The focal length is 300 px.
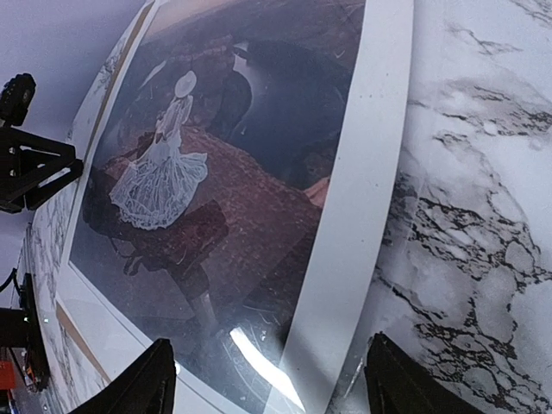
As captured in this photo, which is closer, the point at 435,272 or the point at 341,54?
the point at 435,272

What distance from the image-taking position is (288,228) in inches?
4.87

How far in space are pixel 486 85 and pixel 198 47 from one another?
19.2 centimetres

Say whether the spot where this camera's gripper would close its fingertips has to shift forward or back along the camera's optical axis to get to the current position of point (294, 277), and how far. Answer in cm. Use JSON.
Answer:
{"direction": "forward", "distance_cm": 2.4}

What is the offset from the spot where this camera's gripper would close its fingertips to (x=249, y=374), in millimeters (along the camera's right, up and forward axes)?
(-10, -24, 24)

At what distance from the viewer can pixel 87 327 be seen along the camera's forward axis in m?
0.21

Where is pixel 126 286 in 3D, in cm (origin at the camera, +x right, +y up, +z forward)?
(-9.8, -5.6, 18.4)

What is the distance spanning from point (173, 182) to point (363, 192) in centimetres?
11.4

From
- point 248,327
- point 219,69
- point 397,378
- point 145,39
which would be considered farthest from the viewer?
point 145,39

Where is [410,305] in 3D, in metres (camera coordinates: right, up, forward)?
(0.049, -0.035, 0.092)

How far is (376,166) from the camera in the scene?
109 millimetres

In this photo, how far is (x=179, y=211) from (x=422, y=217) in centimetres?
12.6

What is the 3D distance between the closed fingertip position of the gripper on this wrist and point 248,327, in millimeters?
32

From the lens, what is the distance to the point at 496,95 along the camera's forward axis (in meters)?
0.09

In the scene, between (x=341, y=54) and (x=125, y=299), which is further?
(x=125, y=299)

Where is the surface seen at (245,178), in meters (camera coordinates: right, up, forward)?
(-0.011, 0.013, 0.143)

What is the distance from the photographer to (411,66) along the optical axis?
109 mm

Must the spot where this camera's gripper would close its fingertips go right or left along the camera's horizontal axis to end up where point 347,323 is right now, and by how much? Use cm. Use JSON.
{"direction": "right", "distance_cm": 2.8}

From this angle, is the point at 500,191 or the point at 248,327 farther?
the point at 248,327

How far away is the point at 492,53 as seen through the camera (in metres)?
0.09

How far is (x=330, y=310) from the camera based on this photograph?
106 millimetres

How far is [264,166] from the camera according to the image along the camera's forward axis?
0.14m

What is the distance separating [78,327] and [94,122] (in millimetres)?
236

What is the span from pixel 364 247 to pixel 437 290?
3.1 cm

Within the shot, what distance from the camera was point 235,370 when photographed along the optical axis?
0.400 ft

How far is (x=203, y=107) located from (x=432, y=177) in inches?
5.40

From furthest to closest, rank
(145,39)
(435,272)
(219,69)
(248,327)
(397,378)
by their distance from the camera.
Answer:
1. (145,39)
2. (219,69)
3. (248,327)
4. (435,272)
5. (397,378)
